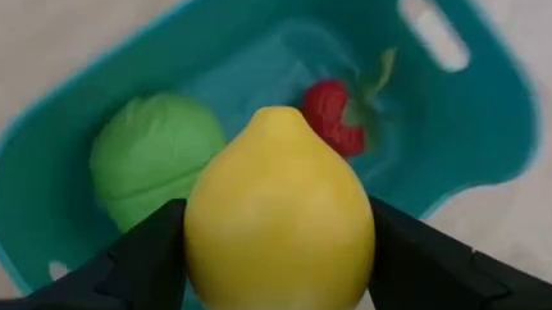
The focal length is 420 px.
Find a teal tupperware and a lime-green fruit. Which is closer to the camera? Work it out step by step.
Teal tupperware: pixel (295, 22), depth ≈ 18.1 cm
Lime-green fruit: pixel (160, 140), depth ≈ 13.0 cm
Compare the depths: 13.0 < 18.1
Closer to the camera: lime-green fruit
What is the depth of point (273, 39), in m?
0.180
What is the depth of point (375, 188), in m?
0.171
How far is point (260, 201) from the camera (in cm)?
7.8
